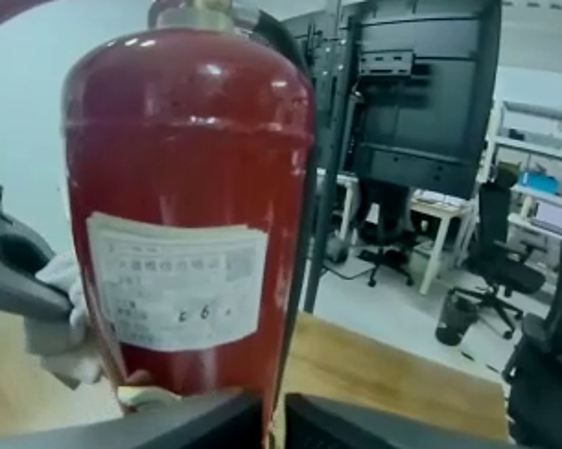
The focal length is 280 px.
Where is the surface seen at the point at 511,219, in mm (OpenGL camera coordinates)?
(2026, 74, -2071)

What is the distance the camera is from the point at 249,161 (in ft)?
0.328

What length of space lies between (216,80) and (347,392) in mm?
449

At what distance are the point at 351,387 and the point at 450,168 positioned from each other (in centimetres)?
72.0

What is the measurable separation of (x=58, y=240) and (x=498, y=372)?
3.216 metres

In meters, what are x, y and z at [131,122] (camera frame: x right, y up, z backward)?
(-0.049, 0.034, -0.083)

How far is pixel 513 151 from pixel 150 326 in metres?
3.556

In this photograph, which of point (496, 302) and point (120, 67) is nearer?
point (120, 67)

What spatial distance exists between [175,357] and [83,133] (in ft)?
0.329

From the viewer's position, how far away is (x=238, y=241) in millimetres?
106

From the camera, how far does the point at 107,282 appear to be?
3.91 inches

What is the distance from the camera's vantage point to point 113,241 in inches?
3.70

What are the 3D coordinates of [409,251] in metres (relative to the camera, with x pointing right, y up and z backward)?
(1.246, -0.245, -2.548)

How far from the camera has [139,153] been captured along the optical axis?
86 mm

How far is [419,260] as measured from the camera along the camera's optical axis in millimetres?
2505

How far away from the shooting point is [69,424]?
257mm

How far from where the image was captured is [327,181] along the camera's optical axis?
0.986 m

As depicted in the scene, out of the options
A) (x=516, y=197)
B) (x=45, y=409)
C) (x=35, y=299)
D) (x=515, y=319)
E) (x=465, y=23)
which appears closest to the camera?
(x=35, y=299)

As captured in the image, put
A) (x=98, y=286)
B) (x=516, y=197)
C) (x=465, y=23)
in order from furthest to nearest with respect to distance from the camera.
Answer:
(x=516, y=197), (x=465, y=23), (x=98, y=286)

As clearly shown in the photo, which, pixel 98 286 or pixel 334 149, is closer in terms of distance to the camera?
pixel 98 286

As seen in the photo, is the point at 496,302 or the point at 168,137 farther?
the point at 496,302

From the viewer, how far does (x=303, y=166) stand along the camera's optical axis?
13.0 centimetres

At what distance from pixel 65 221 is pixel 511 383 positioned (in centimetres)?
284.3
